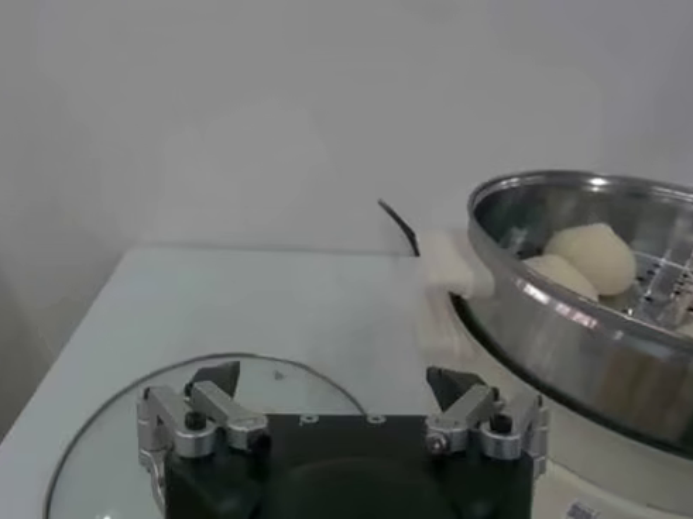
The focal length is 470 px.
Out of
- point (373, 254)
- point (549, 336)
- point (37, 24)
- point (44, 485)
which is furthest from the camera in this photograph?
point (373, 254)

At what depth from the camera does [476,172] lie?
68.2 centimetres

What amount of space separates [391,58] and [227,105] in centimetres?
21.9

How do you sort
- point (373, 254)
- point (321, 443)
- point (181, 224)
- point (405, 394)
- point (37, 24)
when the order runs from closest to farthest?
point (321, 443), point (405, 394), point (37, 24), point (181, 224), point (373, 254)

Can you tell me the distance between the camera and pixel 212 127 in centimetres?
61.4

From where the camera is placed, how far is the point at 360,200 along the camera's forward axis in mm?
686

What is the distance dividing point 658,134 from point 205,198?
2.141ft

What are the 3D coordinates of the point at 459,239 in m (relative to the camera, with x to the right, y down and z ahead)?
(0.088, -0.016, 0.376)

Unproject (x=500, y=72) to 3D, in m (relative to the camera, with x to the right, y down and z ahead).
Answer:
(0.197, -0.241, 0.615)

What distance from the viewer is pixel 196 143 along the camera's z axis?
2.038ft

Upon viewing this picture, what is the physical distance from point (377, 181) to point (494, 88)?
19.4 cm

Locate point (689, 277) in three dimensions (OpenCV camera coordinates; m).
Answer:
(0.321, 0.017, 0.460)

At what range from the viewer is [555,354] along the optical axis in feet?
0.972

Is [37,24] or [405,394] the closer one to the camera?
[405,394]

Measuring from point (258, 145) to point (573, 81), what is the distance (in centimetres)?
42.6

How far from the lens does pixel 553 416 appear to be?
309mm

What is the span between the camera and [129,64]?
565 mm

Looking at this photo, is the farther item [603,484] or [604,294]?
[604,294]

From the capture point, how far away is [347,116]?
2.045ft

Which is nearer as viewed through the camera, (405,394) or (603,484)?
(603,484)

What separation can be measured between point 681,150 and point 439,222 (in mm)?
361

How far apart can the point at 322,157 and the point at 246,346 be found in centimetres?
28.3

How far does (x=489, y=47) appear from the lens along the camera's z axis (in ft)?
1.965
